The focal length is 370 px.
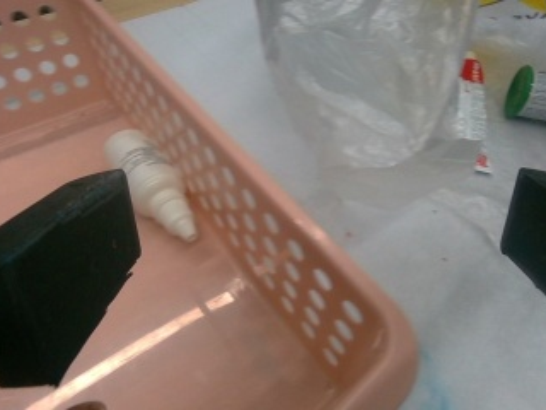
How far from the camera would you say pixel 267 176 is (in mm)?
139

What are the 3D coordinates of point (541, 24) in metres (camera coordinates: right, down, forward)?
(0.287, -0.192, 0.370)

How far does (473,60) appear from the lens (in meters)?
0.299

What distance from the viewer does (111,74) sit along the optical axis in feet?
0.812

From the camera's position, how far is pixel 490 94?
299mm

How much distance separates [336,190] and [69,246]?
0.612 feet

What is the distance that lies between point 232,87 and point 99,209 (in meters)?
0.250

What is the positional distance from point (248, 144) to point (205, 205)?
0.075 meters

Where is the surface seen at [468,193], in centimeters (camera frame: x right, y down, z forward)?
(13.0, -0.7, 23.7)

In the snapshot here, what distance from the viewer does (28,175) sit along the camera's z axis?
9.79 inches

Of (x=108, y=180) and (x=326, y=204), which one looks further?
(x=326, y=204)

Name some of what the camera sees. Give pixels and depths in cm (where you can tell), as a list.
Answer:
- pink perforated basket (299,257): 13.6 cm
- crumpled clear plastic bag (367,77)
- red-capped white tube (471,94): 27.9 cm
- small white dropper bottle (149,183): 20.6 cm

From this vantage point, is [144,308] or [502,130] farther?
[502,130]

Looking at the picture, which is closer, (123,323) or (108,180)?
(108,180)

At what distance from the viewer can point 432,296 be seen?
196 millimetres

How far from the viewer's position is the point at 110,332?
0.613ft

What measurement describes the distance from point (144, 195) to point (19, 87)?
128 mm

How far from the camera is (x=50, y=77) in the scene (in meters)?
0.260
